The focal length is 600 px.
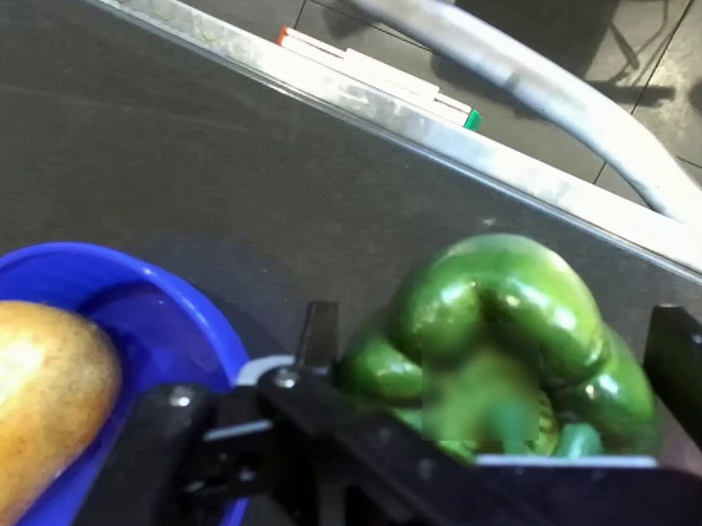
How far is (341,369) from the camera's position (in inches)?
5.74

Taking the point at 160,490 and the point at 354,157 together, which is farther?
the point at 354,157

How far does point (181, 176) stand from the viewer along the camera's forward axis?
0.250m

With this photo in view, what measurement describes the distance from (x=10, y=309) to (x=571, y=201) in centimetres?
21.9

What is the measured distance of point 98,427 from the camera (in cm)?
24.0

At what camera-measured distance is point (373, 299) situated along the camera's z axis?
0.772 ft

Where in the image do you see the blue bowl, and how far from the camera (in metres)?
(199, 318), 0.209 metres

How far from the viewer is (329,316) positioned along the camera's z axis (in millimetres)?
151

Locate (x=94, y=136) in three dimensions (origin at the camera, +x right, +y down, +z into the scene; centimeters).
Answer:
(-10.7, -5.3, 25.9)

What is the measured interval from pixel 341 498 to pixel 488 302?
6.0 cm

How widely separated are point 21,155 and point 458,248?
215 mm

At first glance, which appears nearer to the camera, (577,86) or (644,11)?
(577,86)

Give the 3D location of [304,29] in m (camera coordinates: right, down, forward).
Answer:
(-0.085, -0.433, 1.123)

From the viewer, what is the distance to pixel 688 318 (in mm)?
145

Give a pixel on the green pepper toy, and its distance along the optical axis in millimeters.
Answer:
(507, 281), 135 millimeters

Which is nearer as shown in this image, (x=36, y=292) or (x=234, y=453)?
(x=234, y=453)

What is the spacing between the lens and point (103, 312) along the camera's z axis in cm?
26.7

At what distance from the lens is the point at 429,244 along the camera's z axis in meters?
0.226

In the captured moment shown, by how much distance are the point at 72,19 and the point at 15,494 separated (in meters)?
0.185

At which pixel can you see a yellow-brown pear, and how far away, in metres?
(6, 396), 0.210 metres
